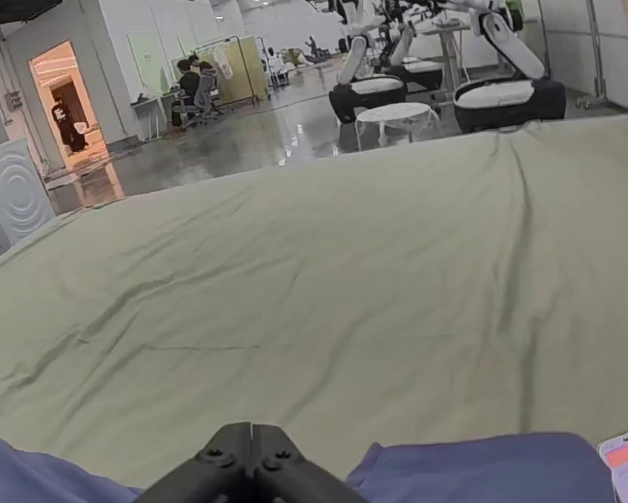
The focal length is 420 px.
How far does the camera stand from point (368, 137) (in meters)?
1.675

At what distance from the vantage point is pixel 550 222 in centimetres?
55.2

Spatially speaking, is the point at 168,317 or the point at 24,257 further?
the point at 24,257

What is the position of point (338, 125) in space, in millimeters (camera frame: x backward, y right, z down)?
(-4233, 273, -1286)

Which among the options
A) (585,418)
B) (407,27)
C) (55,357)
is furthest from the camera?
(407,27)

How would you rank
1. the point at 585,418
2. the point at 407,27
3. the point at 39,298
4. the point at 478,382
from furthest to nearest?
the point at 407,27, the point at 39,298, the point at 478,382, the point at 585,418

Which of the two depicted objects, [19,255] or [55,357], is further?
[19,255]

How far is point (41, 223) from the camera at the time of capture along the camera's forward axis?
2.665 m

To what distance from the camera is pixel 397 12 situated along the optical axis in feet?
11.579

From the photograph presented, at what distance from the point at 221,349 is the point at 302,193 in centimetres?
51.2

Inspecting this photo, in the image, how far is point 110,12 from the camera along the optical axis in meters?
6.178

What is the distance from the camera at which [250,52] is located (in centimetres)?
724.0

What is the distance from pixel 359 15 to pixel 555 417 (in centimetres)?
388.3

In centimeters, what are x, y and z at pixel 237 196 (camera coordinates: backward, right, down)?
(-98.3, -17.9, -13.0)

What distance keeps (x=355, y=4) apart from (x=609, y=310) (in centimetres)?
379.1

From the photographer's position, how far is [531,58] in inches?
87.59

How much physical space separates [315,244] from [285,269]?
0.261ft

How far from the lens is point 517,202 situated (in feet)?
2.091

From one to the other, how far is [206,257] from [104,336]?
0.234 meters

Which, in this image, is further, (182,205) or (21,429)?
(182,205)

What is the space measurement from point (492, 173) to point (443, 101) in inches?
153.24

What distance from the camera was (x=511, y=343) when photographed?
369 mm

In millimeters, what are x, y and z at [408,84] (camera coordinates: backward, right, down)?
(-4623, 1144, -1909)
